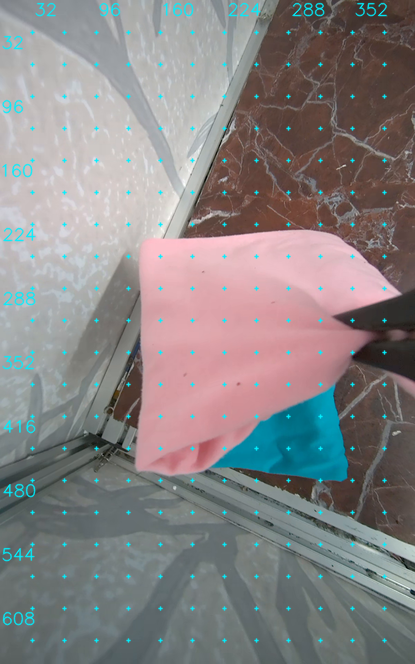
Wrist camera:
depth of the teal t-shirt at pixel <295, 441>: 22.9 cm.
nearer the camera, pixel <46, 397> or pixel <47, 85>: Pixel <47, 85>.
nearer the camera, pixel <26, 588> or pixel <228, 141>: Pixel <26, 588>.
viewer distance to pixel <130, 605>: 17.8 cm.
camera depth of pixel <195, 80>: 29.6 cm.
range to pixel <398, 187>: 28.4 cm.
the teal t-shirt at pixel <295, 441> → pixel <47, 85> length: 33.9 cm.
